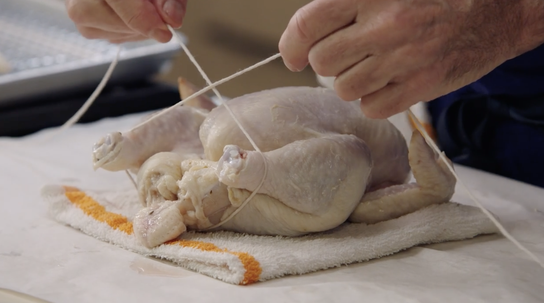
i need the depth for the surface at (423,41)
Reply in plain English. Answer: It's about 60.6 centimeters away.
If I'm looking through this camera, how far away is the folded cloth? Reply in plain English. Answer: Roughly 64.0 centimeters from the viewpoint.
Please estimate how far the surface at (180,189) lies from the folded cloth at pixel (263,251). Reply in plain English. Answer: approx 8.4 centimeters
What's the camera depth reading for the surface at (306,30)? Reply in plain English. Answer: I'd say 60.8 centimeters.
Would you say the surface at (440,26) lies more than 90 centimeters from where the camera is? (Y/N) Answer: N
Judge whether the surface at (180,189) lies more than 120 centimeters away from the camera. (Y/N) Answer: N
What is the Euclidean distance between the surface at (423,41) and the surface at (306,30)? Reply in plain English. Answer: Roughly 7.9 centimeters.
